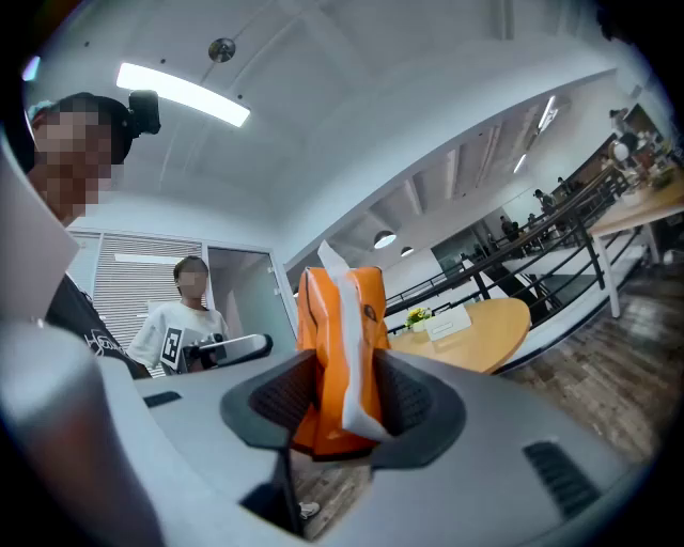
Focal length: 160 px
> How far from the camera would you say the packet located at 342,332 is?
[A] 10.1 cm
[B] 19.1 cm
[A] 10.1 cm
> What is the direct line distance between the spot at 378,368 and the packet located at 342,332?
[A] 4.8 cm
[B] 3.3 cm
[B] 3.3 cm
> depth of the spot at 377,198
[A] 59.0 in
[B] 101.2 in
[A] 59.0 in
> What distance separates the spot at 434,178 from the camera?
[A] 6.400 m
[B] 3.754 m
[B] 3.754 m
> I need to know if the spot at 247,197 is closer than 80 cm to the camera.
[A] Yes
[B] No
[B] No
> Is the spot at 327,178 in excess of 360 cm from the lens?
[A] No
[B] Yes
[A] No
